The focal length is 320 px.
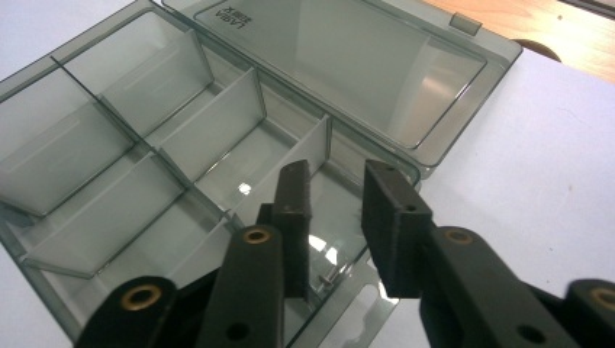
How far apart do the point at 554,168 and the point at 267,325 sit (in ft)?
0.636

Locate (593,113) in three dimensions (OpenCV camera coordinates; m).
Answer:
(0.174, -0.036, 0.190)

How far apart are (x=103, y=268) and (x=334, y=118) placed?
136 mm

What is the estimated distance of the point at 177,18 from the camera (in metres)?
0.189

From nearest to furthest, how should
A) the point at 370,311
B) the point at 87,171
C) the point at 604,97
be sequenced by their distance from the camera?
the point at 370,311 < the point at 87,171 < the point at 604,97

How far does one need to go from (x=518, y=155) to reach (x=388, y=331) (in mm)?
123

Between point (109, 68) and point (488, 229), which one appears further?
point (109, 68)

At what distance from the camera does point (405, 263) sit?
0.249ft

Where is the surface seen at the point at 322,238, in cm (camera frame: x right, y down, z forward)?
(0.8, 3.3, 16.0)

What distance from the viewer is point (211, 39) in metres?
0.179

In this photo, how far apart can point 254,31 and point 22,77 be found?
13.9 centimetres

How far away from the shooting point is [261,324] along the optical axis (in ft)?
0.160

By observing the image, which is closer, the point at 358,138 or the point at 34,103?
the point at 358,138

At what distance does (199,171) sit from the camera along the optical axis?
0.570 ft

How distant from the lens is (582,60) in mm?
239

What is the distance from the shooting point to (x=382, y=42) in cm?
22.1

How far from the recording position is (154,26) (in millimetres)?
204
